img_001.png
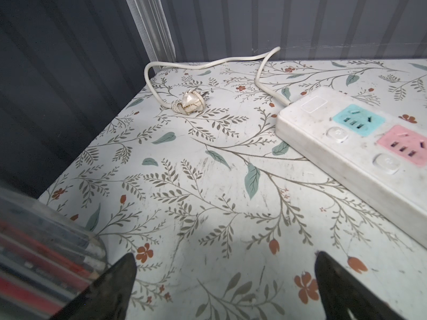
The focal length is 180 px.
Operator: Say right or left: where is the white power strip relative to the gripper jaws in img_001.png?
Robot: right
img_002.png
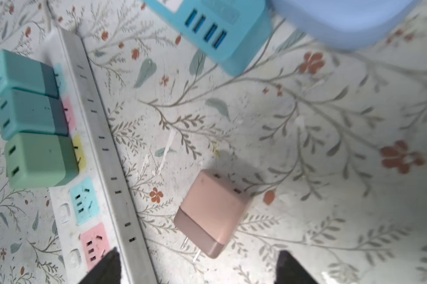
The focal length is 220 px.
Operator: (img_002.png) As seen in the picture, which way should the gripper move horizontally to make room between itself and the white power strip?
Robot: right
